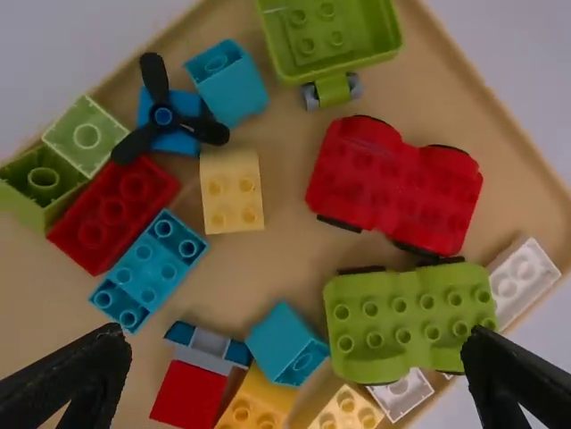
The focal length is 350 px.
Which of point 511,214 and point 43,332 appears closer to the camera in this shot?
point 43,332

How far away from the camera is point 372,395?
0.681 feet

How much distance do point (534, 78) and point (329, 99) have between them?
0.143 metres

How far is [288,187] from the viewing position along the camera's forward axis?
212 millimetres

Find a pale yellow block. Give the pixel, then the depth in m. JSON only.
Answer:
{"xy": [233, 191], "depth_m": 0.187}

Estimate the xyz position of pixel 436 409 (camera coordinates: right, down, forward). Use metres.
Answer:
(0.094, 0.125, 0.225)

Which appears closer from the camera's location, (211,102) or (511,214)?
(211,102)

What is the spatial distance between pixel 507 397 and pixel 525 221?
0.581 feet

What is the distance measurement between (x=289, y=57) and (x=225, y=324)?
15.9 cm

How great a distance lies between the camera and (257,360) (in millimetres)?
191

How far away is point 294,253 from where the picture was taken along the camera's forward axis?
0.700 ft

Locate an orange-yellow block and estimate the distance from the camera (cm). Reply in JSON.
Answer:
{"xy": [260, 400], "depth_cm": 19.2}

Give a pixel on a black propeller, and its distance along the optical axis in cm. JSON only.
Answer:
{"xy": [165, 125], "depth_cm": 17.8}

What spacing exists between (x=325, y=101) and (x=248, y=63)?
0.153ft

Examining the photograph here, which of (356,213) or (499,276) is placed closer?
(356,213)

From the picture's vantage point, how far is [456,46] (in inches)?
8.35

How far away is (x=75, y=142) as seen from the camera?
7.14 inches

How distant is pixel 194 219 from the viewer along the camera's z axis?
206mm

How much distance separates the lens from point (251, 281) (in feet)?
0.695

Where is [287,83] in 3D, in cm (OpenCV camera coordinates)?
(-0.3, -6.5, 16.8)
